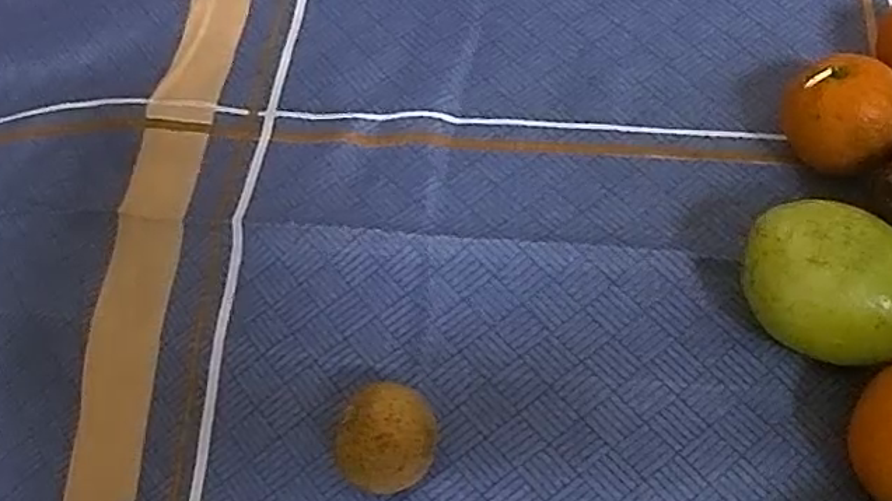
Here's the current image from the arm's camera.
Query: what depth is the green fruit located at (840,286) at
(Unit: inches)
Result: Its depth is about 7in.
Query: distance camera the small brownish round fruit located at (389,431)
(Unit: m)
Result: About 0.20m.
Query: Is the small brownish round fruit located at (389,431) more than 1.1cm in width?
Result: yes
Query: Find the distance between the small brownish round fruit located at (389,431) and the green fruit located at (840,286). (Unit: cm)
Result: Estimated: 11cm.
